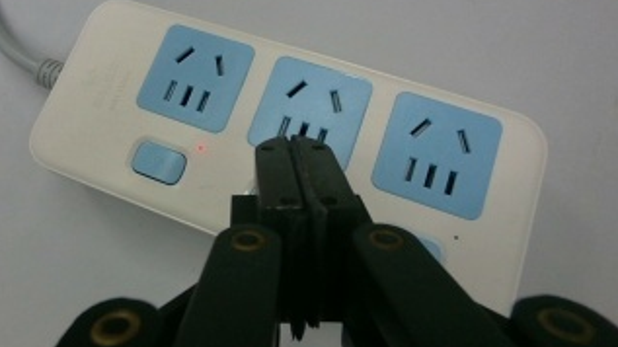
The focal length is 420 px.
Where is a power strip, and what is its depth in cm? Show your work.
Position in the image: (178, 88)
Opposite edges: (58, 84), (530, 219)
Size in the image = sqrt((530 - 58)^2 + (219 - 84)^2) = 491 px
True size ≈ 16.5 cm
Depth = focal length * true size / size in the image = 420 * 16.5 / 491 = 14.1 cm
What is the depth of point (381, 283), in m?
0.061
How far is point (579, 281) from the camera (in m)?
0.150
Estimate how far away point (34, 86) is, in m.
0.191
